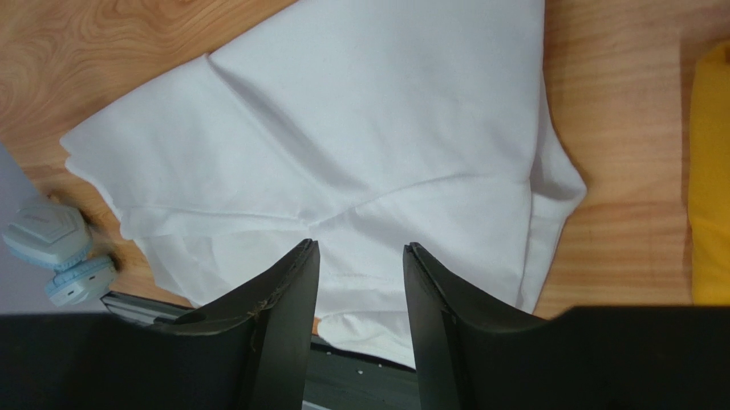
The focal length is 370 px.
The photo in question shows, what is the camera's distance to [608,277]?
0.23 m

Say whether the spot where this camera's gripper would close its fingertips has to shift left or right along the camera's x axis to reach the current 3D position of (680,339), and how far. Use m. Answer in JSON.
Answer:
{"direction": "right", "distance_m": 0.029}

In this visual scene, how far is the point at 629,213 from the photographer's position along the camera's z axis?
0.20m

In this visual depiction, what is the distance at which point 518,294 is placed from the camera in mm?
267

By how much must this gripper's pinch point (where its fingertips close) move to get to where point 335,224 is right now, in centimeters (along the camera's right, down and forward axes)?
(-2.0, 0.1, 16.6)

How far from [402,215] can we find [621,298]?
0.15 metres

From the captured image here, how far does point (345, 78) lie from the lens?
24.5 centimetres

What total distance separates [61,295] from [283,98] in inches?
21.07

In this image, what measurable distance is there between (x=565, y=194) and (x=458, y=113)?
7.9cm

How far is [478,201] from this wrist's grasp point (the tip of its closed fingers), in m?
0.12

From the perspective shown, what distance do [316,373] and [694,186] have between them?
435 millimetres

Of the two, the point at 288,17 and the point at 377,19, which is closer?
the point at 377,19

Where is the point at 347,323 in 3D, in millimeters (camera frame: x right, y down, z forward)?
(-13, 115, 351)

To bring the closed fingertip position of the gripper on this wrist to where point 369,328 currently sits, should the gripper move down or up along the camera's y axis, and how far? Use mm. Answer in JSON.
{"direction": "down", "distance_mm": 97}

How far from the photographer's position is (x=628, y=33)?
16.6 cm

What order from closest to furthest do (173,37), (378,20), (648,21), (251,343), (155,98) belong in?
(251,343)
(648,21)
(378,20)
(173,37)
(155,98)

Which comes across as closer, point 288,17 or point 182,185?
point 288,17

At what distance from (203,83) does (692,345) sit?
33.8 cm

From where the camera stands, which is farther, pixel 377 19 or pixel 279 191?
pixel 279 191

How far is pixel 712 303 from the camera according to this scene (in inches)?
7.27

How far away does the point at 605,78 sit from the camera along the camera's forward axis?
0.584 feet

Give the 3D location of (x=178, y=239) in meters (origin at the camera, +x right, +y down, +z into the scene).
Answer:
(-0.234, 0.046, 0.471)

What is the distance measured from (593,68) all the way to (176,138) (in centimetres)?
34.8

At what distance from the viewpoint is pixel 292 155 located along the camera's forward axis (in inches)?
11.92

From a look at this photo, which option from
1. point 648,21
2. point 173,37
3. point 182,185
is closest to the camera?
point 648,21

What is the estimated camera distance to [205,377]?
0.169 ft

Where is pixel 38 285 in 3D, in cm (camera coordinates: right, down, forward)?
(-59.5, 15.2, 67.3)
